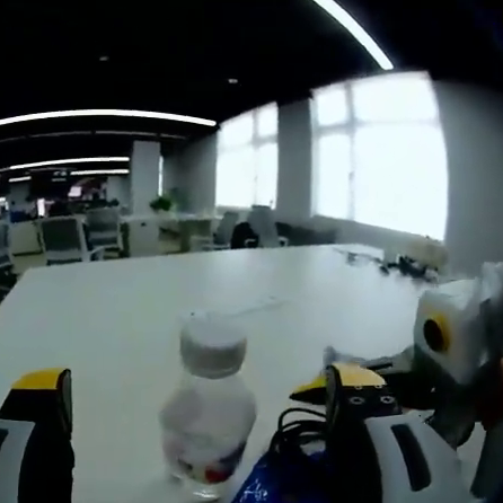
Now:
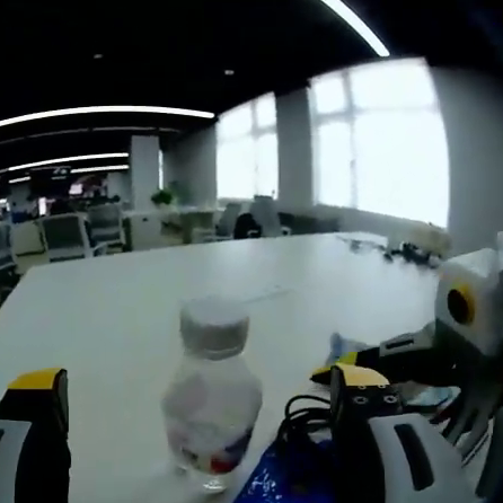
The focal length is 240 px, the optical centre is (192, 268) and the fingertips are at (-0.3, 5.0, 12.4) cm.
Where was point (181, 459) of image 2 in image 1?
[176, 468]
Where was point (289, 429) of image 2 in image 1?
[281, 441]
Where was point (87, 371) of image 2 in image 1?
[87, 374]
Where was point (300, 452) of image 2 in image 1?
[292, 463]
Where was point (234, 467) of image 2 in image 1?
[227, 477]
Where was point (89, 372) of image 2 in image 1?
[89, 376]
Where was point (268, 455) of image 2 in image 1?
[260, 466]
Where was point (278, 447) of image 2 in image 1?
[269, 458]
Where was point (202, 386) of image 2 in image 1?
[198, 398]
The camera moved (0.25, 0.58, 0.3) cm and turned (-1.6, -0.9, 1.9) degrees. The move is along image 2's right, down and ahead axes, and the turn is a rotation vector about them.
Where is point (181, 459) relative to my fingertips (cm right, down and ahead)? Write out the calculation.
In image 1: (176, 468)
Lens distortion: too large to triangulate
Estimated depth ≈ 13.1 cm
Right of the camera ≈ -0.8 cm
Down from the camera ≈ 13.6 cm
From the fingertips = (right, down, depth) − fingertips = (-0.8, 13.6, 13.1) − (-0.3, 5.0, 12.4) = (-0.5, 8.6, 0.7) cm
Between the fingers? no
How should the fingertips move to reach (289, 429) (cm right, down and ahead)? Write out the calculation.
In image 1: (281, 441)
Lens distortion: too large to triangulate
Estimated depth ≈ 17.4 cm
Right of the camera ≈ 9.0 cm
Down from the camera ≈ 15.0 cm
From the fingertips = (right, down, depth) − fingertips = (9.0, 15.0, 17.4) − (-0.3, 5.0, 12.4) = (9.3, 10.0, 5.0) cm
Between the fingers? no
